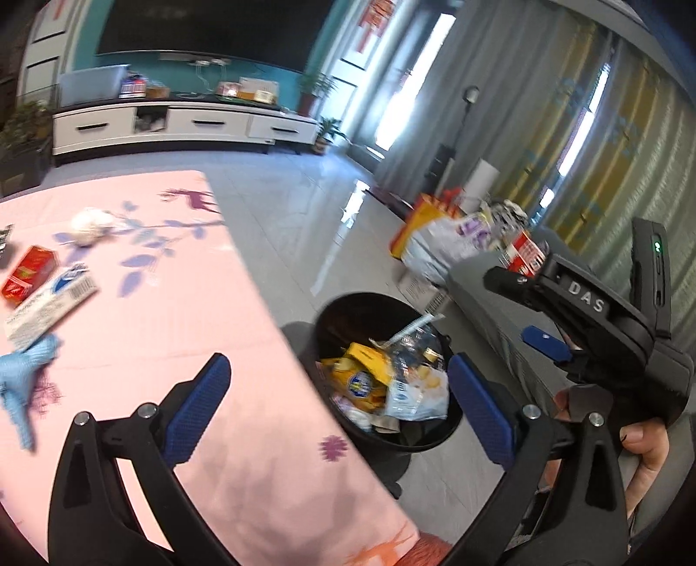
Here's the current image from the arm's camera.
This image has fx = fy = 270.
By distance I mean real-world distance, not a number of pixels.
**Question:** Distance between the spot at [527, 174] and the spot at [345, 255] please
**Answer:** ~1.36 metres

**Question:** The spot at [234, 141] is how far from the camera?
**Answer:** ~1.69 metres

**Question:** So how far away from us is the spot at [216, 494] in this picture?
**Answer:** ~0.14 metres

**Question:** How much more distant from the viewpoint is the spot at [365, 85] than the spot at [359, 207]?
**Answer:** ~0.44 metres

**Question:** how far apart the spot at [216, 494] and the spot at [359, 207]
**Answer:** ~1.72 metres

**Question:** In three-dimensional space, how far apart are the spot at [269, 219] and the spot at [365, 85]?
**Answer:** ~2.00 metres

**Question:** Compute the depth of the spot at [527, 174] in camera coordinates.
**Answer:** ~1.35 metres

